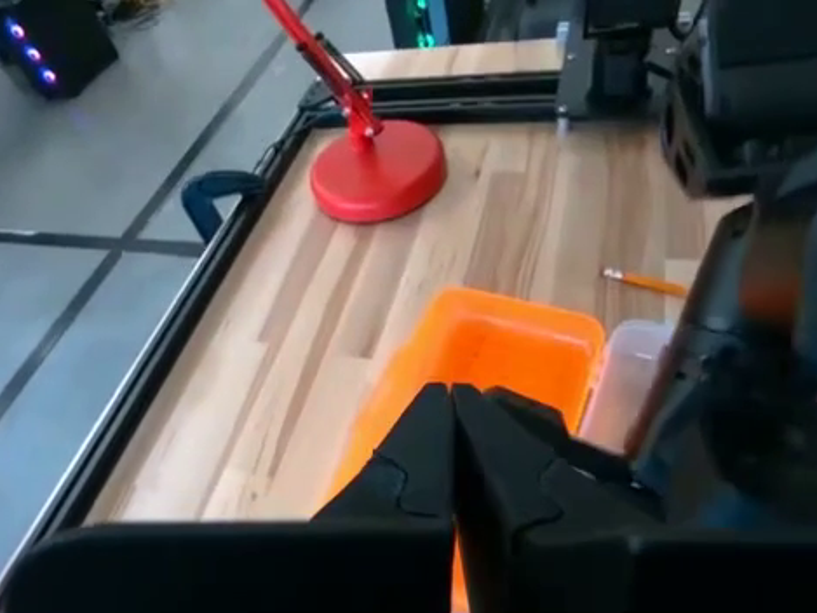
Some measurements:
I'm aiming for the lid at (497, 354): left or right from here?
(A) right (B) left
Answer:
A
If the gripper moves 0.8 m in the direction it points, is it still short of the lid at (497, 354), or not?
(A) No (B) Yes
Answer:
A
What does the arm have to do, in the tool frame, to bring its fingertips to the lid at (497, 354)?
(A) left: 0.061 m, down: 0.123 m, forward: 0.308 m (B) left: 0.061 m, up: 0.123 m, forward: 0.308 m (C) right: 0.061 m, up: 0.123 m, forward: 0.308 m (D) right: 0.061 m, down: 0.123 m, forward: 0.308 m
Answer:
D
